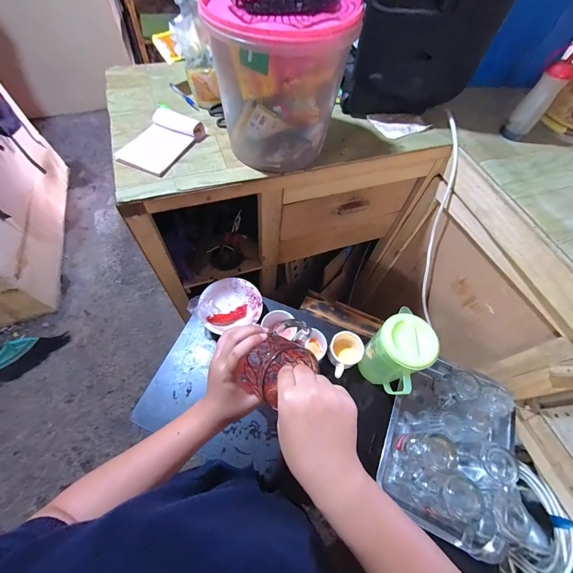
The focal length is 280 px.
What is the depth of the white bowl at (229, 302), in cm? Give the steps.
Edge pixels: (197, 307), (263, 307)
Physical span ≈ 17.2 cm
Apparent span = 263 − 197 = 66 px
Depth = focal length × physical span / apparent span = 280 × 17.2 / 66 = 73.0 cm
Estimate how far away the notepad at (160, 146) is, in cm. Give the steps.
Edge pixels: (114, 158), (205, 130)
Physical span ≈ 20.7 cm
Apparent span = √((205 − 114)² + (158 − 130)²) = 95 px
Depth = focal length × physical span / apparent span = 280 × 20.7 / 95 = 61.0 cm
